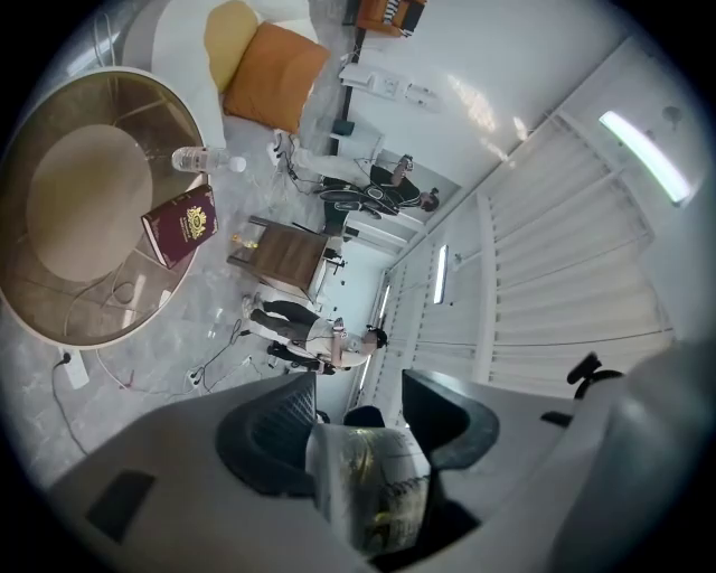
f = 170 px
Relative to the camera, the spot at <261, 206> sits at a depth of 1.43m.
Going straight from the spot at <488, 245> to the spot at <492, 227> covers 0.45m.
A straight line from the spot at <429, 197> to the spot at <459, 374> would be 2.52m long.
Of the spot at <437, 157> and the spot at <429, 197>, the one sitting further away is the spot at <437, 157>.
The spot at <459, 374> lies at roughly 2.16m from the camera.
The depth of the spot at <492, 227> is 2.35m.
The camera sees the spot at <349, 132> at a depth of 2.24m.
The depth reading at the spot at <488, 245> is 2.24m.
